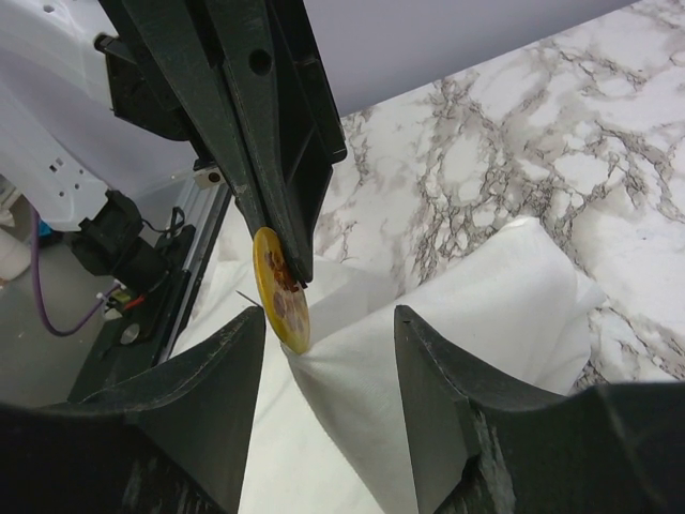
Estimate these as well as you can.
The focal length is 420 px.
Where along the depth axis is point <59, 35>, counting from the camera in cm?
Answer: Approximately 26 cm.
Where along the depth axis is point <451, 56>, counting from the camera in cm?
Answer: Approximately 61 cm.
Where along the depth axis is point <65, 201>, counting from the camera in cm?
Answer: Approximately 44 cm.
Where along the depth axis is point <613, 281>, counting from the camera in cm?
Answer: Approximately 31 cm.
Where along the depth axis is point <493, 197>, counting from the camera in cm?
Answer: Approximately 42 cm.
